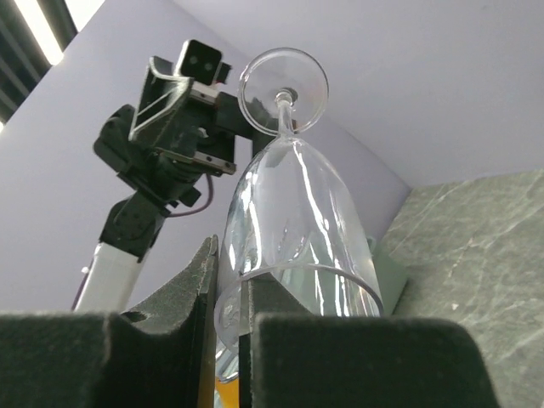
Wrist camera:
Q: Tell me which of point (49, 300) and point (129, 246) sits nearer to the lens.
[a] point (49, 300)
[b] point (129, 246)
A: b
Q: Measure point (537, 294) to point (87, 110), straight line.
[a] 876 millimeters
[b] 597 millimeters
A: a
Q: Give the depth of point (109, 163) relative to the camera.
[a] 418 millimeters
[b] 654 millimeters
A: a
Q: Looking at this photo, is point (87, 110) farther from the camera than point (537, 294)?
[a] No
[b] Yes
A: b
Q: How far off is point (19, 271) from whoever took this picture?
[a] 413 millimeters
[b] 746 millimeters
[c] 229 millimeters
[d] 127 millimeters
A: b
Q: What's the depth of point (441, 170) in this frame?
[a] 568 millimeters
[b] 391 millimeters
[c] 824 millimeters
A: c
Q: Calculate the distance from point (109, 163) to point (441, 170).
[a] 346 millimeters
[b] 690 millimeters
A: b
